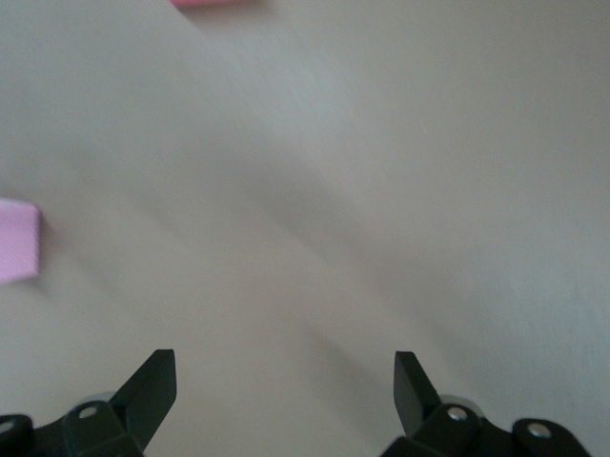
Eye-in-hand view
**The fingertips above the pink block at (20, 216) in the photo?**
No.

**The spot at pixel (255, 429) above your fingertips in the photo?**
No.

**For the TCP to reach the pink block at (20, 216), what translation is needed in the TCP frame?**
22.3 cm left, 6.3 cm up and 13.8 cm forward.

